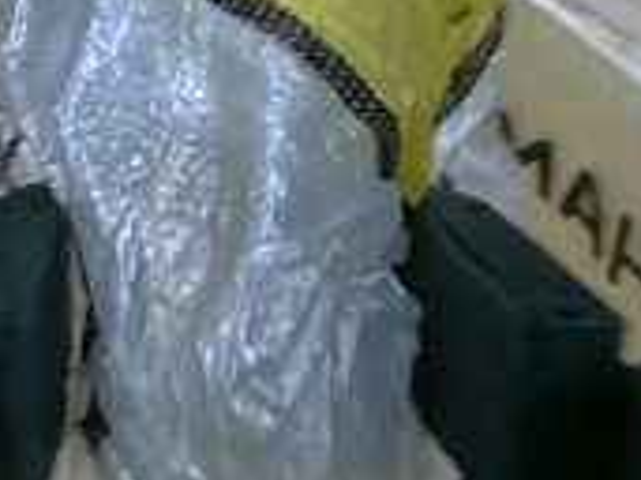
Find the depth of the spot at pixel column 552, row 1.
0.156 m

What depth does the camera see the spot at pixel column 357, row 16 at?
0.095 m

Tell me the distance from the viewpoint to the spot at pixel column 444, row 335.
0.091 m

